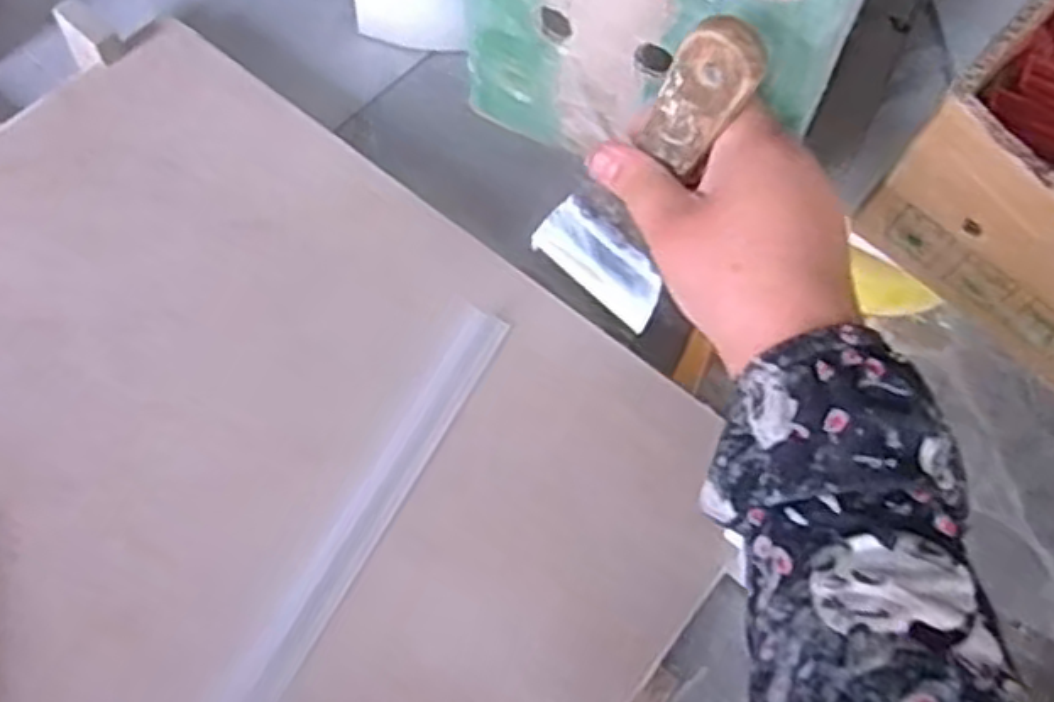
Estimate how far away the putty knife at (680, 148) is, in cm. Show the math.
Opposite edges: (759, 37), (570, 280)
Actual size across the line of sight ≈ 13.3 cm
Size in pixels = √((759 − 570)² + (280 − 37)²) = 308 px
Focal length ≈ 1030 px
Depth = focal length × actual size ÷ size in pixels = 1030 × 13.3 ÷ 308 = 44.5 cm
